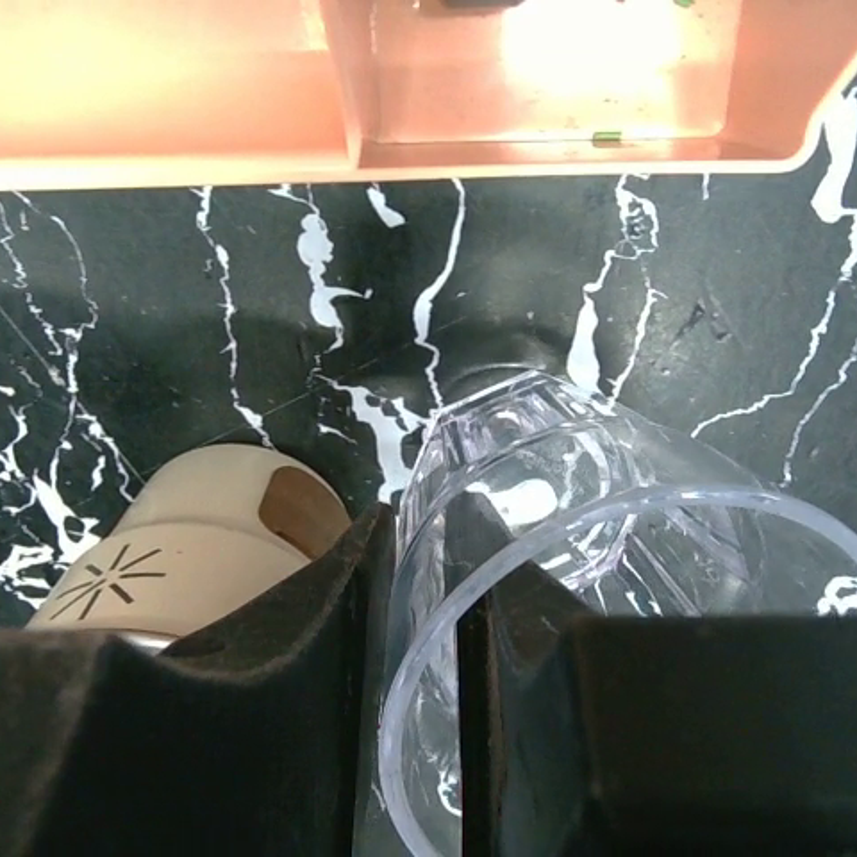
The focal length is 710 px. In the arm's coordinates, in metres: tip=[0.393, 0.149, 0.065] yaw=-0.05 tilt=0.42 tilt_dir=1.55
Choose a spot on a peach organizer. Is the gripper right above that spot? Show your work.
Peach organizer: at (16, 93)
Where the gripper would land: (432, 414)
Error right in the picture ~ -0.077 m
Error up in the picture ~ 0.079 m
Picture right, in the arm's axes = (cos(yaw), sin(yaw)) = (cos(-0.05), sin(-0.05)) = (0.999, -0.050)
Picture up, in the arm's axes = (-sin(yaw), cos(yaw)) = (0.050, 0.999)
Move = error right * picture right + error up * picture up = -0.077 * (0.999, -0.050) + 0.079 * (0.050, 0.999) = (-0.073, 0.083) m
Goal = tip + move = (0.393, 0.149) + (-0.073, 0.083) = (0.320, 0.232) m
Distance to move = sqrt((-0.073)**2 + 0.083**2) = 0.111 m
Lined up (within 0.02 m)? 0.111 >= 0.02, so no
